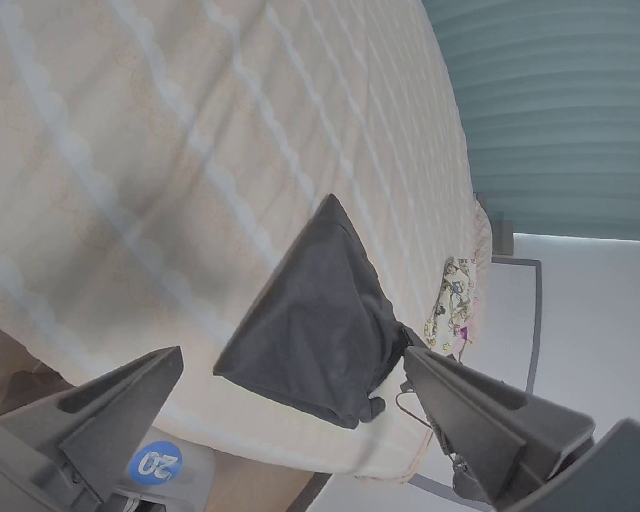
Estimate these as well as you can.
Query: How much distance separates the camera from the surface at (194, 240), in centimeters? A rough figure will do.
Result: 15cm.
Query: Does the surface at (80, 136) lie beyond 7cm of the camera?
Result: Yes.
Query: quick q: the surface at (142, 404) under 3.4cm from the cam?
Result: No.
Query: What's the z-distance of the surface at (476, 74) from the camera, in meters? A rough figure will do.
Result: 1.03m.
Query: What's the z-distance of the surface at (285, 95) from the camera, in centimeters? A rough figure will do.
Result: 20cm.
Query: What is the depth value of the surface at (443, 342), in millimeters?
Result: 628mm.
